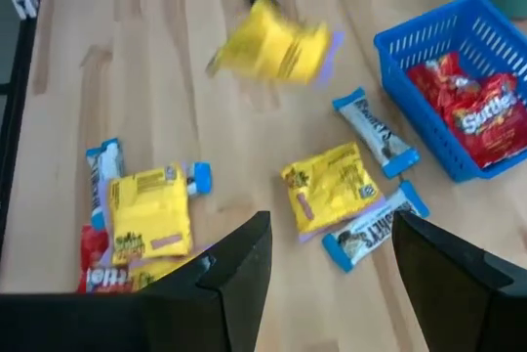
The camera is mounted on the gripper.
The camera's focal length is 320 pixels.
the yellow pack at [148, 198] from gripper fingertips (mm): 210
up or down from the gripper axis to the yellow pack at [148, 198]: down
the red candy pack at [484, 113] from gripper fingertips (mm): 215
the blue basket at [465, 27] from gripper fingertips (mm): 289
